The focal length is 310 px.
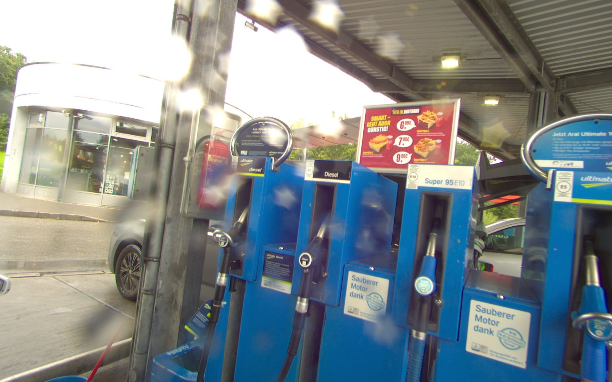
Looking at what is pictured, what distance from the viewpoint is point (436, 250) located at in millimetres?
2237

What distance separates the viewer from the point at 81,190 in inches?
531

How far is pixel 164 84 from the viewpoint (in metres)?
2.14

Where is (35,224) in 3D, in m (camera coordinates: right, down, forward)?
(-6.99, 0.62, 8.10)

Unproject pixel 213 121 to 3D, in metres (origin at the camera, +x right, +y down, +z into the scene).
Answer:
(-0.57, -0.46, 1.92)

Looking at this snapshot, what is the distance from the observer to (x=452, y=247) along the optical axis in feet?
6.92

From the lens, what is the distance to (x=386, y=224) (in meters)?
1.55

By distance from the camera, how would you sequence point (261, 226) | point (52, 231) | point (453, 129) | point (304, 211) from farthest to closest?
point (52, 231)
point (261, 226)
point (304, 211)
point (453, 129)

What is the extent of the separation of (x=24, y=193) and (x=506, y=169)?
698 inches

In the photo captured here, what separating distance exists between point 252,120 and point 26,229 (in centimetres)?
872

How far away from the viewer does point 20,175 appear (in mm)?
13871

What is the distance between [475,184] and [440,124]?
0.32 m

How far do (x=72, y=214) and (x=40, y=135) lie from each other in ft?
25.1

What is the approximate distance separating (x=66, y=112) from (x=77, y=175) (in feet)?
8.35

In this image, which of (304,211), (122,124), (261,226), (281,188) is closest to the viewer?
(281,188)

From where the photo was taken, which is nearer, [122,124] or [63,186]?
[63,186]

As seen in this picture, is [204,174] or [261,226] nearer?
[204,174]

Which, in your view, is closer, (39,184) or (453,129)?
(453,129)

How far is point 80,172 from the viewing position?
1351 centimetres

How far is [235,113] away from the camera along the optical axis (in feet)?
6.24

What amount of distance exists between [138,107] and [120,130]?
3872mm

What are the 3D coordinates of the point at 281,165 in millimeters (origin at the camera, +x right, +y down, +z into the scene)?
(-115, -149, 1403)

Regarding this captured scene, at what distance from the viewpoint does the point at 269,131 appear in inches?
56.2
